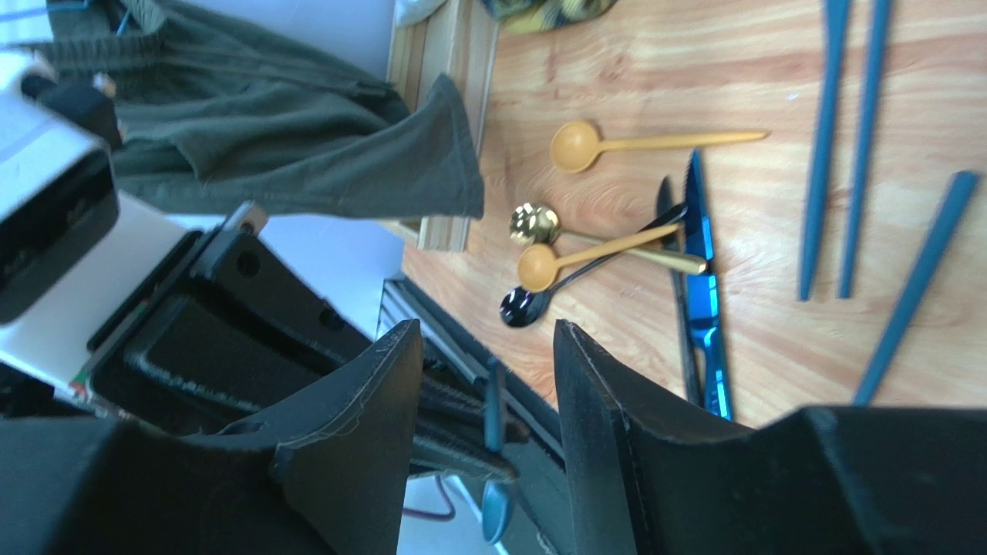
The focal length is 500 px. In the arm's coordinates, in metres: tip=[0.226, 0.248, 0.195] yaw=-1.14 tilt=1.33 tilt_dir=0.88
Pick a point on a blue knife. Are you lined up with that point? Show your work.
Blue knife: pixel (704, 290)
Going straight down, the gripper lands at: (822, 344)
Gap right in the image: about -0.058 m
Gap up in the image: about 0.033 m
Image right, in the arm's axes = (cos(yaw), sin(yaw)) = (cos(-1.14), sin(-1.14)) = (0.418, -0.909)
Image up, in the arm's axes = (-sin(yaw), cos(yaw)) = (0.909, 0.418)
Move = gap right * image right + gap up * image up = -0.058 * (0.418, -0.909) + 0.033 * (0.909, 0.418) = (0.006, 0.067) m
New position = tip + move = (0.226, 0.248) + (0.006, 0.067) = (0.232, 0.315) m
Distance to move = sqrt(0.006^2 + 0.067^2) = 0.067 m
Lined up (within 0.02 m)? 0.067 >= 0.02, so no
